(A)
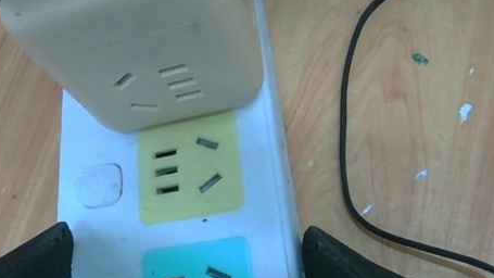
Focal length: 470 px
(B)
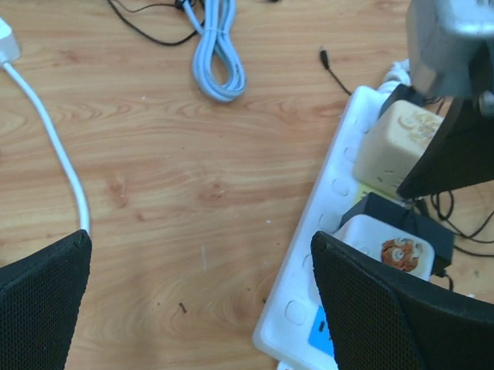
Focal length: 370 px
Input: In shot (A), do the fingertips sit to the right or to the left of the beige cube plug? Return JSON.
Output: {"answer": "right"}
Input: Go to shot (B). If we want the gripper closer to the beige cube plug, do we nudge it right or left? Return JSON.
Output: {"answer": "right"}
